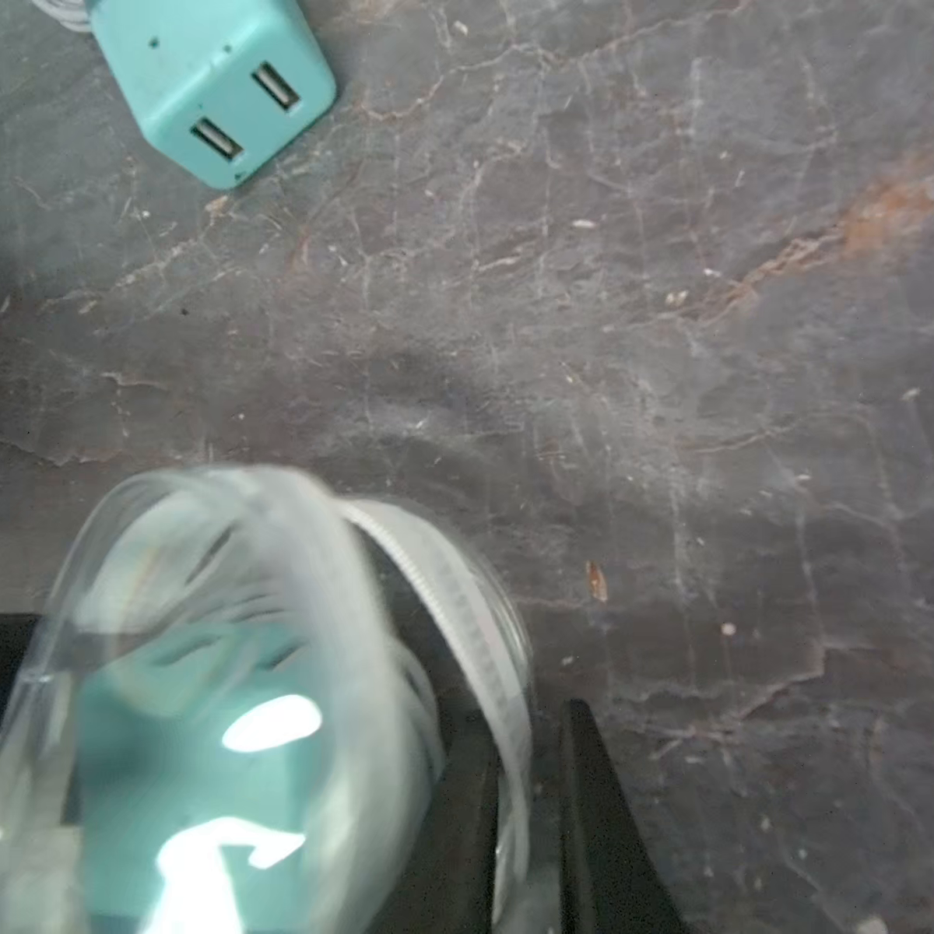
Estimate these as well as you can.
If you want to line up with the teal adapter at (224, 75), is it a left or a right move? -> left
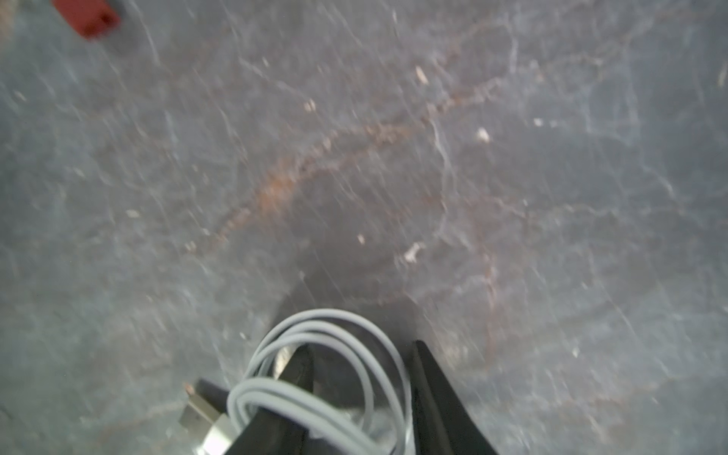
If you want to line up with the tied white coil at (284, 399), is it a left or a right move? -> left
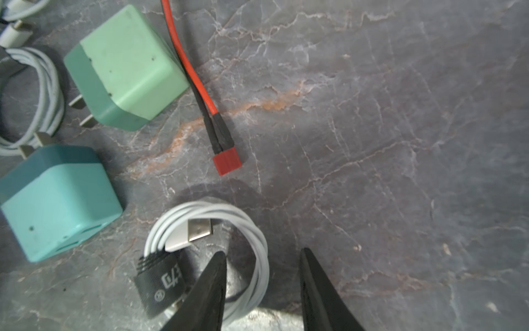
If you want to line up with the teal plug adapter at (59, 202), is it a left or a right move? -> left
